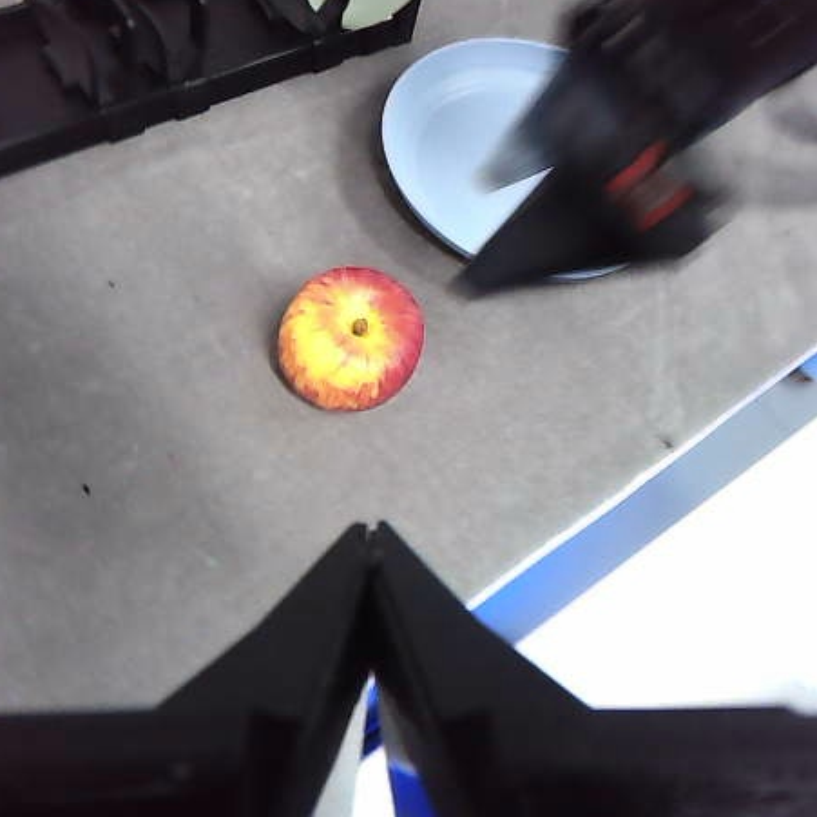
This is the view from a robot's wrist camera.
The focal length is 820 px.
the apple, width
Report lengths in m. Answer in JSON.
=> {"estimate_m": 0.076}
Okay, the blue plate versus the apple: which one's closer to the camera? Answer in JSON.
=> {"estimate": "apple"}
